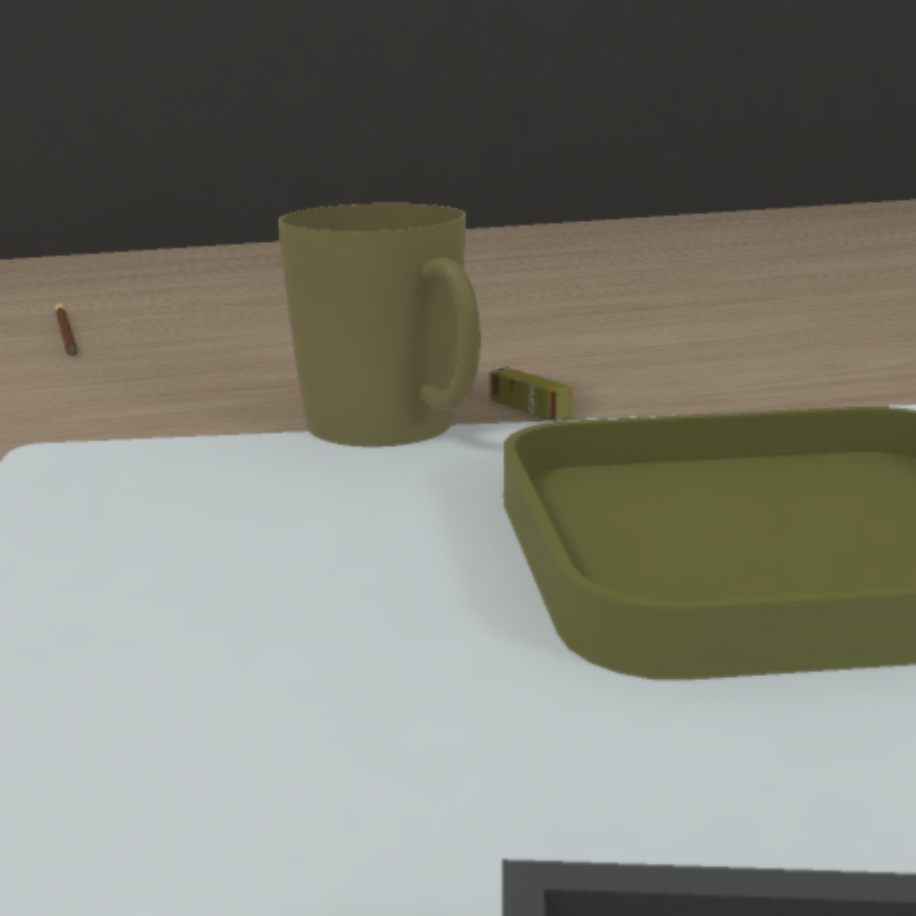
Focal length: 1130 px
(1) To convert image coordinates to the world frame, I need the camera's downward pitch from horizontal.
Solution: 20°
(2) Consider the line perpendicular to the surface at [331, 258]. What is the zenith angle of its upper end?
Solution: 88°
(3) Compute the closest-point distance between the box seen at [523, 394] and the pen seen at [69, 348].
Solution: 28 centimeters
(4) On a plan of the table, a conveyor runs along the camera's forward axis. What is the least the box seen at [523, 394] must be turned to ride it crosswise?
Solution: 49°
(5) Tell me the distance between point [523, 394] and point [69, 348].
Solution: 31 centimeters
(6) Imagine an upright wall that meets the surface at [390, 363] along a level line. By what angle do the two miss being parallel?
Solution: 5°
